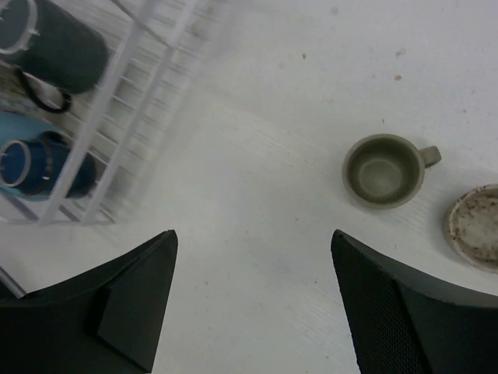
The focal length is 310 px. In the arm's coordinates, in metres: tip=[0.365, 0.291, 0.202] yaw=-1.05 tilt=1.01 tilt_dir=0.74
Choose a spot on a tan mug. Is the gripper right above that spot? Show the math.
Tan mug: at (384, 167)
Spot straight below the gripper: (314, 225)
Gap right in the image ≈ 0.073 m
Gap up in the image ≈ 0.056 m
Image right, in the arm's axes = (cos(yaw), sin(yaw)) = (cos(-1.05), sin(-1.05)) = (0.498, -0.867)
Image up, in the arm's axes = (-sin(yaw), cos(yaw)) = (0.867, 0.498)
Move = gap right × image right + gap up × image up = 0.073 × (0.498, -0.867) + 0.056 × (0.867, 0.498) = (0.085, -0.035) m
Target = tip + move = (0.365, 0.291) + (0.085, -0.035) = (0.450, 0.256) m
Length of the move = √(0.085² + (-0.035)²) = 0.092 m
Lined up (within 0.02 m)? 0.092 ≥ 0.02, so no
